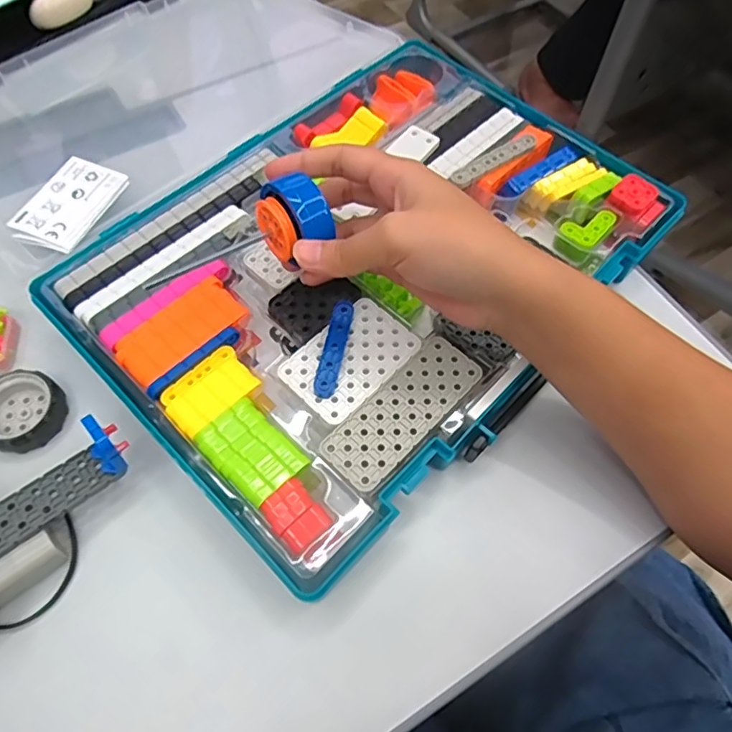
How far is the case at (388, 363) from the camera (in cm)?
38.2
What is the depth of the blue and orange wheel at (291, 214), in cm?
30.3
